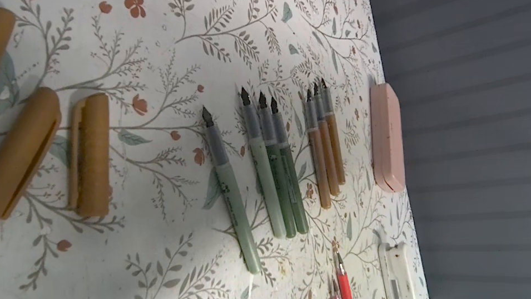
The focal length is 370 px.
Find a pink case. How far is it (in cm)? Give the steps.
Location: (387, 142)
Edge pixels: (382, 83), (390, 192)
Size in the image = √((390 - 382)² + (192 - 83)²) = 109 px
True size ≈ 16.7 cm
Depth = focal length · true size / size in the image = 370 · 16.7 / 109 = 56.7 cm
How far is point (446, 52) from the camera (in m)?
0.72
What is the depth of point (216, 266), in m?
0.25
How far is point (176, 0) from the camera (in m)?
0.26
